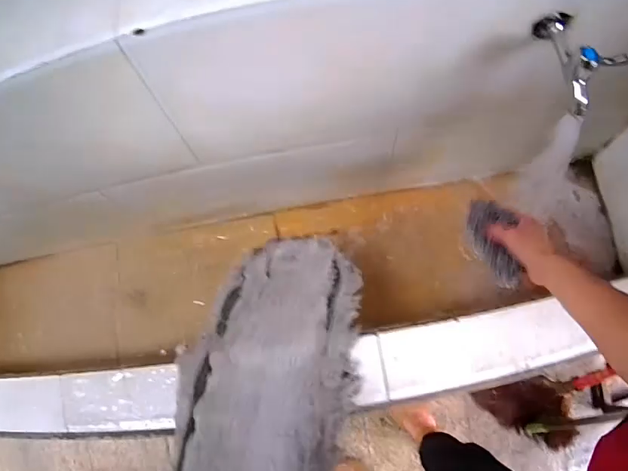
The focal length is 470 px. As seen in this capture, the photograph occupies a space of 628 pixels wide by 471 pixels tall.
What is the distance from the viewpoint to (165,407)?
1.799 ft

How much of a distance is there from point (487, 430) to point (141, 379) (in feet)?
3.430

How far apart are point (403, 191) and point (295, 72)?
441mm

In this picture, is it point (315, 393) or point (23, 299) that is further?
point (23, 299)

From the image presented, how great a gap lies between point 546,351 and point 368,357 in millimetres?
237

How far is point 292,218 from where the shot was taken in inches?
35.17

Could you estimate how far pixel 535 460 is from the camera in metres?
1.171

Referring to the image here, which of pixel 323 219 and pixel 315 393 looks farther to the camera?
pixel 323 219

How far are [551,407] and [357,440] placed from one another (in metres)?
0.557

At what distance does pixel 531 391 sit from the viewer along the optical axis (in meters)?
1.128

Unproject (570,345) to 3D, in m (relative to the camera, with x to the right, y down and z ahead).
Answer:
(0.343, 0.147, 0.542)

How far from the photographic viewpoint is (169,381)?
561 mm

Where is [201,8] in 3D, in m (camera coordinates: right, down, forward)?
(-0.102, -0.203, 0.372)

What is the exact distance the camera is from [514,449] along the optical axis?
1.172m

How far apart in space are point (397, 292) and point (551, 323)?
0.351 meters

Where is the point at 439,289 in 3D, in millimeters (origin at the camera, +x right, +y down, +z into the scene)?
(239, 104, 862)

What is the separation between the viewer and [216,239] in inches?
34.06

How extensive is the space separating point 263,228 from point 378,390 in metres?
0.446

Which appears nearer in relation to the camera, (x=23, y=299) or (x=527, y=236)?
(x=527, y=236)

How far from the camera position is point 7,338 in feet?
2.785

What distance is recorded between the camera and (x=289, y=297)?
623 mm
